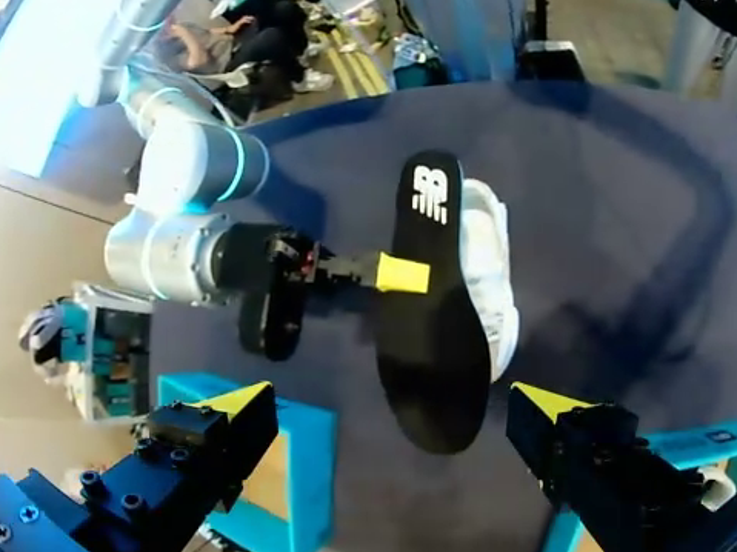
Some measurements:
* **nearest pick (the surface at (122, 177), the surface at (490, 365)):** the surface at (490, 365)
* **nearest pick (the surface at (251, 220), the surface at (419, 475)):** the surface at (419, 475)
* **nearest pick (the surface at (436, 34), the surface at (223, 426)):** the surface at (223, 426)
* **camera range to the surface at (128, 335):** 154 cm
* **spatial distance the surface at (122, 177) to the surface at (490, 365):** 222 cm
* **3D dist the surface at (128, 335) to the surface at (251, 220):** 152 cm
